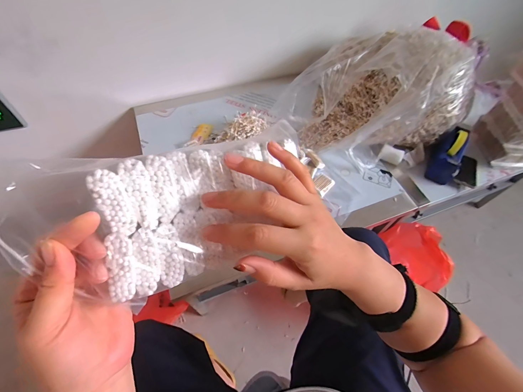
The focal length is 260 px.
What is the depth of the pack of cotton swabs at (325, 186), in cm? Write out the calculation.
Opposite edges: (334, 180), (320, 195)
Physical size ≈ 6.6 cm
Apparent size = √((334 − 320)² + (195 − 180)²) = 21 px
Depth = focal length × physical size ÷ apparent size = 260 × 6.6 ÷ 21 = 81.7 cm
